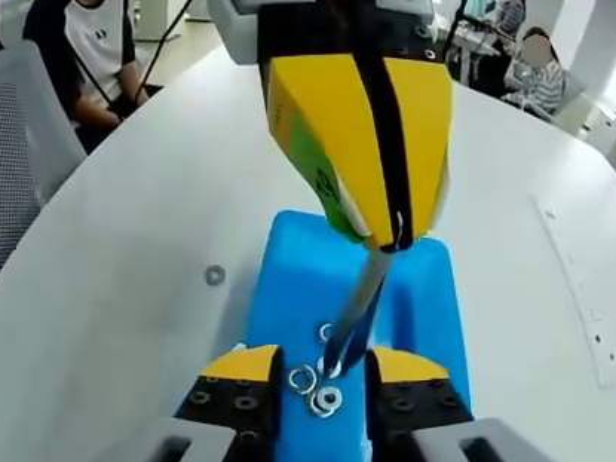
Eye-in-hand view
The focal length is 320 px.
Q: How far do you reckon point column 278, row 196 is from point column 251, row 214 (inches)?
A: 1.4 inches
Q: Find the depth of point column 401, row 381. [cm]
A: 8.4 centimeters
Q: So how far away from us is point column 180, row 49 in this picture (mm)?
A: 2491 millimeters
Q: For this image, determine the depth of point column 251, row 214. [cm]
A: 27.1 centimeters
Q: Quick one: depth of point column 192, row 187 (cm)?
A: 28.1 centimeters
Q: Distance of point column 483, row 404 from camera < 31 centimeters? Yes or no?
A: yes
